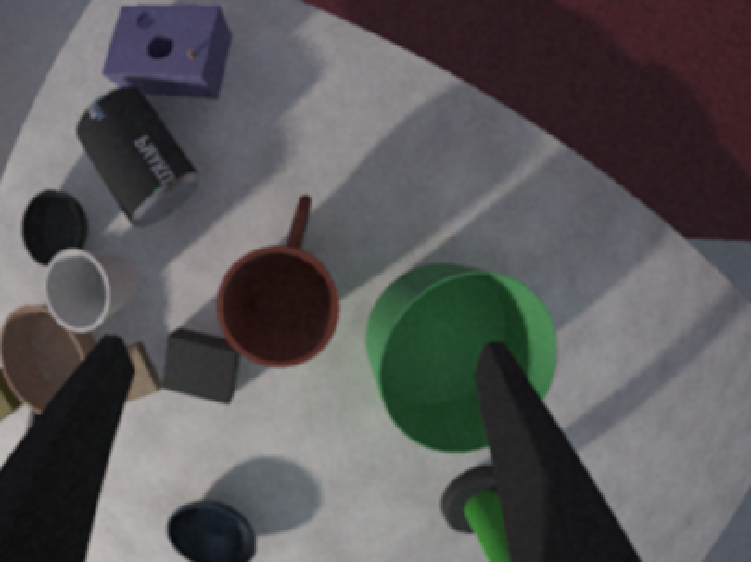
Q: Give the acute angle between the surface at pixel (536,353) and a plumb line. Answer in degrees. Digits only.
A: 1
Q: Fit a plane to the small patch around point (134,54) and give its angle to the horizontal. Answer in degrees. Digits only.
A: 0
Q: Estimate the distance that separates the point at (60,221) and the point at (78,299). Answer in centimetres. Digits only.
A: 9
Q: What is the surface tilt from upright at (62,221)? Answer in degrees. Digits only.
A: 90
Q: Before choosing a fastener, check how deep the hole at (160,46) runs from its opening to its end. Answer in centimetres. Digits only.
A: 3
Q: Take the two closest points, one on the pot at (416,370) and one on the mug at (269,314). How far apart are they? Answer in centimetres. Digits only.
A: 4
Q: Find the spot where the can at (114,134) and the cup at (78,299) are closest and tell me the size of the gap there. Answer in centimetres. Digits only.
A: 4
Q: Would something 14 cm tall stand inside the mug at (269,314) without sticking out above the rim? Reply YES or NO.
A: NO
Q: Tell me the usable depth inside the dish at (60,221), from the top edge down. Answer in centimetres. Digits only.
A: 3
